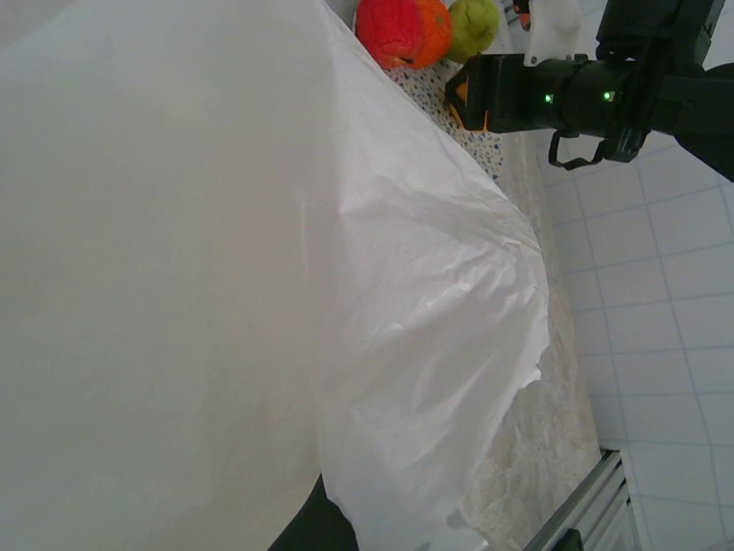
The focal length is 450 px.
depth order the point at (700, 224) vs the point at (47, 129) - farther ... the point at (700, 224)
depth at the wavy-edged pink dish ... not in this picture
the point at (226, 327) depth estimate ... 272 millimeters
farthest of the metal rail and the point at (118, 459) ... the metal rail
